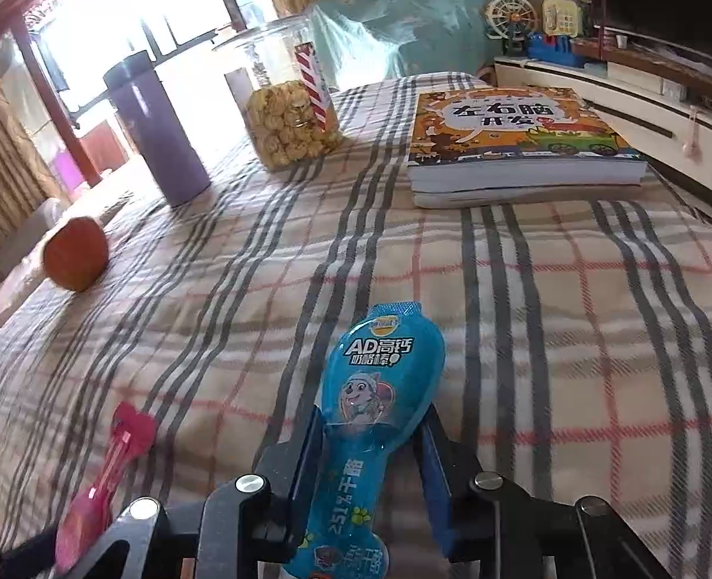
[request] If I drew a straight line from point [538, 288] to point [442, 450], how long would it be, in centimetres?
[reply] 8.6 cm
[request] If I drew a straight line from point [193, 442] to point [527, 332], how long would it be, in centimetres?
[reply] 14.8 cm
[request] If I drew a straight line from point [383, 434] to point [568, 70], how long would it be, in centimetres?
[reply] 156.3 cm
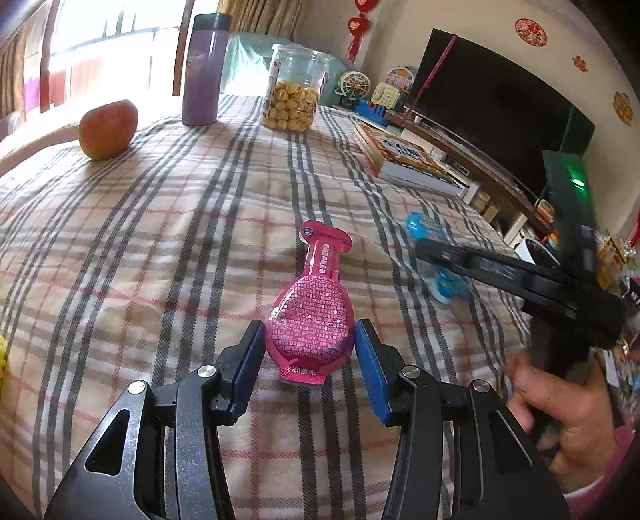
[request] If I drew a straight line from point [157, 291] to point [509, 221], how long would it be, in centimetres?
[reply] 174.7 cm
[request] If I drew a straight line from point [440, 140] to point [460, 382], how long would it be, in centimetres?
[reply] 150.5 cm
[request] If I drew a straight line from point [475, 309] to point [218, 218], how long would it be, in centimetres?
[reply] 23.2 cm
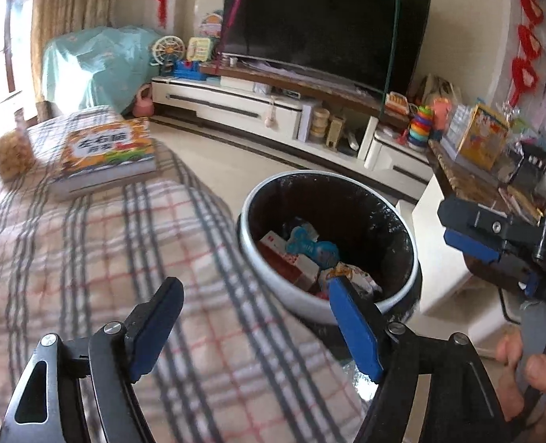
[request] If I drew a straight line from point [158, 101] to point [192, 99], how long would it be, in centimetres?
[reply] 34.9 cm
[request] If I drew a straight line from point [126, 91] to point [266, 133], how long would it be, in centimetres?
[reply] 105.6 cm
[request] If I drew a straight line from point [302, 128] to point [388, 278], how long would it be, in centimetres?
[reply] 116.5 cm
